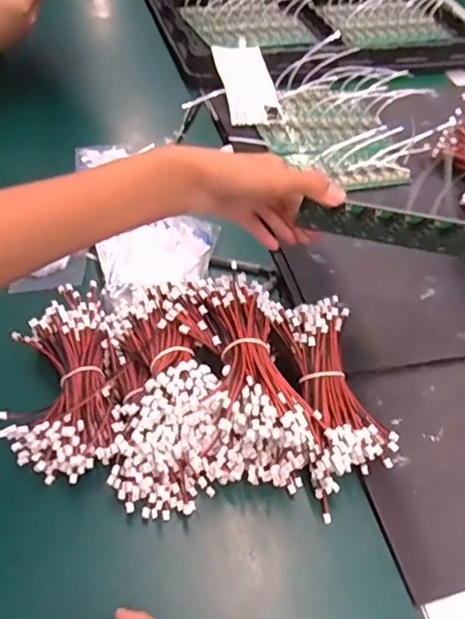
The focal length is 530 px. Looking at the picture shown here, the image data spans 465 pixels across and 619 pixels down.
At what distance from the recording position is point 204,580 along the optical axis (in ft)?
1.297

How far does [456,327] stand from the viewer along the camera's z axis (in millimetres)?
541

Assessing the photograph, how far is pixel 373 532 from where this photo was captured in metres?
0.409

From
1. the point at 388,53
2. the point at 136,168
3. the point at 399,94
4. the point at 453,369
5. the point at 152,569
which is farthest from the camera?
the point at 388,53

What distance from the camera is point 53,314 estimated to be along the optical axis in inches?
19.01

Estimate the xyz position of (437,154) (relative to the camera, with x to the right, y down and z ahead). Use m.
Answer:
(0.280, -0.210, 0.729)

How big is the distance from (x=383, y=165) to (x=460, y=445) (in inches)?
15.20

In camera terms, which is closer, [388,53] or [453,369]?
[453,369]

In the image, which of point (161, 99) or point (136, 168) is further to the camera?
point (161, 99)

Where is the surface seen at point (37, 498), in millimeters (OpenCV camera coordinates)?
(-159, 154, 423)

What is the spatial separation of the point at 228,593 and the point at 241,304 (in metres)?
0.233

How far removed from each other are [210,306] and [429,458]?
0.770 feet

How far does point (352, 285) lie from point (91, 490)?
0.323 meters

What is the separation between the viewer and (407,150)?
0.689 m

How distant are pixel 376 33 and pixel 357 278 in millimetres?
634

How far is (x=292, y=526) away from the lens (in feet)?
1.366

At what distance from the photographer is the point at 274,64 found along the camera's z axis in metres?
0.849

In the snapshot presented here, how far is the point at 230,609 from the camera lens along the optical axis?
0.387 metres

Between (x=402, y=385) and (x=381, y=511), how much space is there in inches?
4.90

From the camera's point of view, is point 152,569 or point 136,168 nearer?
point 136,168

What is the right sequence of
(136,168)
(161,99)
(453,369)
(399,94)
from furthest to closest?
1. (161,99)
2. (399,94)
3. (453,369)
4. (136,168)

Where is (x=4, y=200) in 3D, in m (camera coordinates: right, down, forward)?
(-0.142, -0.067, 0.339)

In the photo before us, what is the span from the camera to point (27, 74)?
3.079 ft
